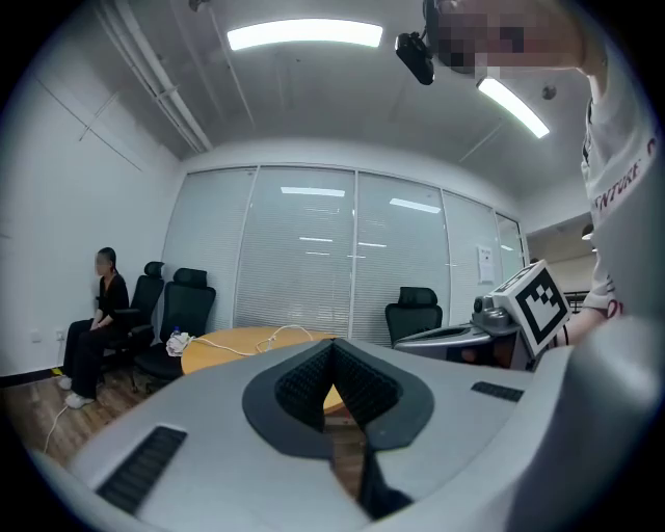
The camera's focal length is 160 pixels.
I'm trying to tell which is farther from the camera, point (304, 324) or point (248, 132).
point (248, 132)
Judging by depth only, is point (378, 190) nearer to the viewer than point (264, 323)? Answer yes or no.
no
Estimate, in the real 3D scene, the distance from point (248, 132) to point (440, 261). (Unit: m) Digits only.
2.80
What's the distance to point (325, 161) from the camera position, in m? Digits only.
1.54
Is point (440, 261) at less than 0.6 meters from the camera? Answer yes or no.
no
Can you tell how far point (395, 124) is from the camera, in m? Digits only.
1.69
